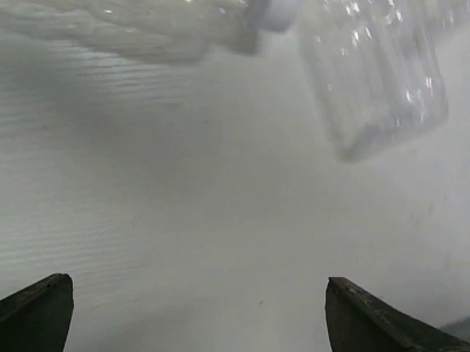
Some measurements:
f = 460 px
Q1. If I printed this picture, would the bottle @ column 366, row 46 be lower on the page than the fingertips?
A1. no

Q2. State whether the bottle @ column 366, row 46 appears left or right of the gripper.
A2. right

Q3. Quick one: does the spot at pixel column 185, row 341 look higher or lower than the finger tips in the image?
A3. lower

